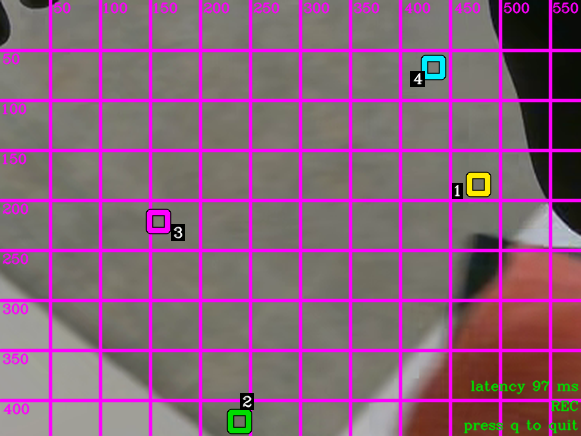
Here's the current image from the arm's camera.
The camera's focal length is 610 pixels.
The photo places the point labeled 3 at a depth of 536 millimeters.
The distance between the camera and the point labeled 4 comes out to 544 millimeters.
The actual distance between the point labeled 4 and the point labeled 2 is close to 370 millimeters.
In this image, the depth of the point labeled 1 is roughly 571 millimeters.
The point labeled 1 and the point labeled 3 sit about 290 millimeters from each other.
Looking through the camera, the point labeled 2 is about 586 millimeters away.
